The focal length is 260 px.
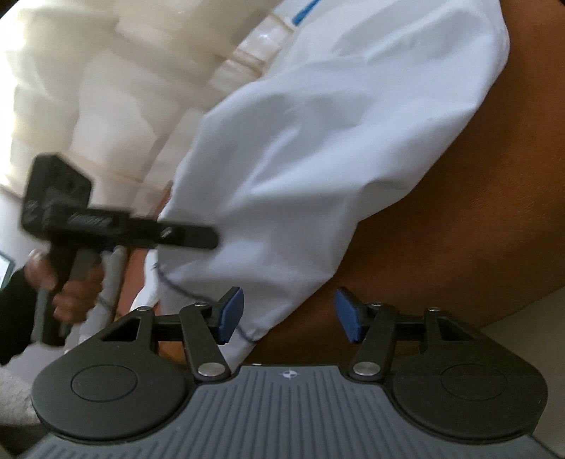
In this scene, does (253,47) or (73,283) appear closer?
(73,283)

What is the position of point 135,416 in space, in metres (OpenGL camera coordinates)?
(-0.030, -0.037, -0.037)

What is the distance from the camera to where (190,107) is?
730 mm

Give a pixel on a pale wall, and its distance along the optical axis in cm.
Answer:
(88, 88), 59.6 cm

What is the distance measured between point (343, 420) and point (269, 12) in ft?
2.468

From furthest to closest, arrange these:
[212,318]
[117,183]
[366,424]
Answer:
[117,183] → [212,318] → [366,424]

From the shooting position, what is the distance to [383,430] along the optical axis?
0.123ft

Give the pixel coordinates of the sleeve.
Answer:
(317,141)

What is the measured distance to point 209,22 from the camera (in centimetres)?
50.5

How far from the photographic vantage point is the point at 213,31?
53.1cm

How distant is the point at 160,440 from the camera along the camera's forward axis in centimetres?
3.3

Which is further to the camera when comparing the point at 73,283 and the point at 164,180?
the point at 164,180

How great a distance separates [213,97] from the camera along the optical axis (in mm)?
705

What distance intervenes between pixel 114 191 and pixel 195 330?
4.025ft

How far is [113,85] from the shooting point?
0.616 meters

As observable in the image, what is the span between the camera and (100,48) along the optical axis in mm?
493

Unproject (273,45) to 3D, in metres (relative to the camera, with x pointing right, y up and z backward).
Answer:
(-0.032, 0.504, -0.577)

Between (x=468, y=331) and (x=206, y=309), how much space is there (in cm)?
9.2

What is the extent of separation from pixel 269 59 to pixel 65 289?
69.8 centimetres
